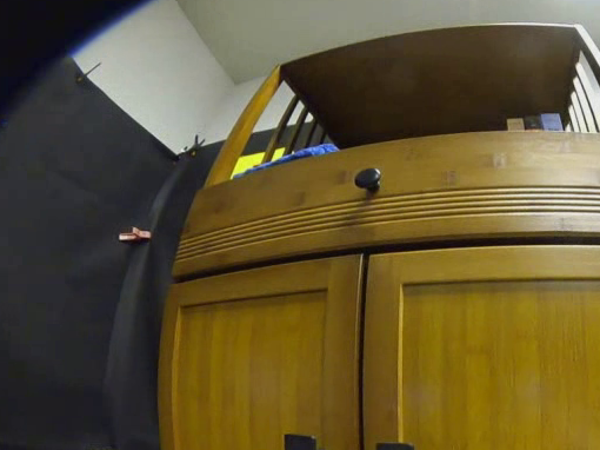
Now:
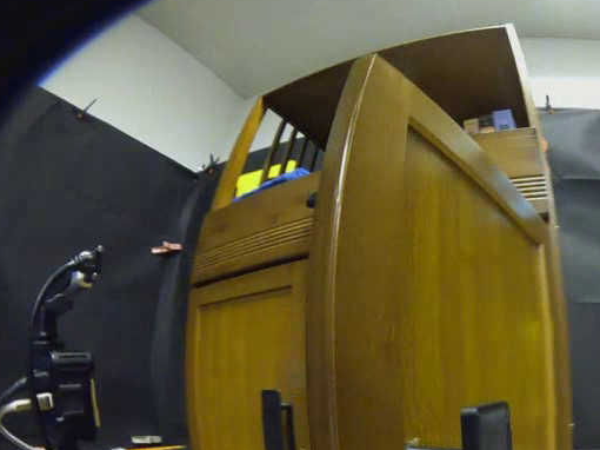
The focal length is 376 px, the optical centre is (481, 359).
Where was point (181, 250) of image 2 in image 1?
[151, 239]
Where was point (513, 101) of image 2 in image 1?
[551, 108]
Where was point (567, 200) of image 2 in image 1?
hidden
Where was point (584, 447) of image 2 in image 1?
out of view
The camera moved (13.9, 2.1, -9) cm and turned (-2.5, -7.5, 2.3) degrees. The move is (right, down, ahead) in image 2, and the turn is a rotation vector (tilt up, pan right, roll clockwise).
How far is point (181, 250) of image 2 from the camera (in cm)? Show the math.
In image 1: (151, 239)
Lens distortion: too large to triangulate
Depth by eye ~ 99.2 cm
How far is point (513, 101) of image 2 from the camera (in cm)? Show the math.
In image 1: (551, 108)
Lens distortion: too large to triangulate
Depth by eye ~ 70.8 cm
